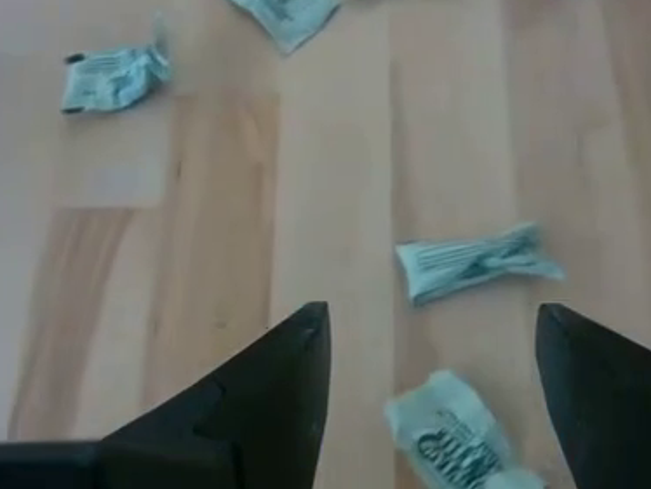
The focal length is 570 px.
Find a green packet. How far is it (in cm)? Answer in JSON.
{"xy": [451, 441], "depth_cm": 17.7}
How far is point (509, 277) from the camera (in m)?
0.201
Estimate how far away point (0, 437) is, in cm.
18.7
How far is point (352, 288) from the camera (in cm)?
20.1
